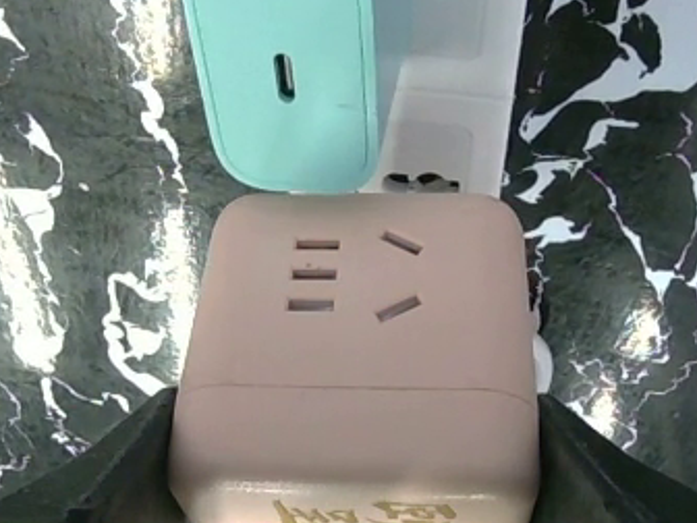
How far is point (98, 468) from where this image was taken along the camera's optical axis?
0.332 ft

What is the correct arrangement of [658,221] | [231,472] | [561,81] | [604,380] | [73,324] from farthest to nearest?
[73,324], [604,380], [658,221], [561,81], [231,472]

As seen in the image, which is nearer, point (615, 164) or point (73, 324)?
point (615, 164)

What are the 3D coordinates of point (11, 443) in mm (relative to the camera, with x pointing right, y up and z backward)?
(-152, -82, -364)

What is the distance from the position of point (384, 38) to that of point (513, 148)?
0.090 meters

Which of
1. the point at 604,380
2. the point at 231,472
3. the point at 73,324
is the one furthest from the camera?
the point at 73,324

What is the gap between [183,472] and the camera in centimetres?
11.7

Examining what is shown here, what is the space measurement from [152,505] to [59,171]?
6.27 inches

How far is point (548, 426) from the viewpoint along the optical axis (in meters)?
0.118

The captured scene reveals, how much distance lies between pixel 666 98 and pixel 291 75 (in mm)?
107

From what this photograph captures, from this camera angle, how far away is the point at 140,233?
0.256 meters

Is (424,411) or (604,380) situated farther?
(604,380)

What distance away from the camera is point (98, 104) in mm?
225

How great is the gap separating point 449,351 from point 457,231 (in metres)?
0.025

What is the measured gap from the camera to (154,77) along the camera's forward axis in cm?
21.5

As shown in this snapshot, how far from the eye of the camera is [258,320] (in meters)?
0.130

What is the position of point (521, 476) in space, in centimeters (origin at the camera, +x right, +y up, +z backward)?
(2.5, -3.1, -11.4)

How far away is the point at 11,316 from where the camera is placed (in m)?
0.298

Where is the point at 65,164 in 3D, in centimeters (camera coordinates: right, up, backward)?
(-8.3, 2.8, -24.2)

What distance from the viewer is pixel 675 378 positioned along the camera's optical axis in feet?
0.830

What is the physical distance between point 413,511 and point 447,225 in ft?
0.162

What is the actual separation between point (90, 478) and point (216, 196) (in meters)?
0.148

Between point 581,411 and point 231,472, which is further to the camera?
point 581,411
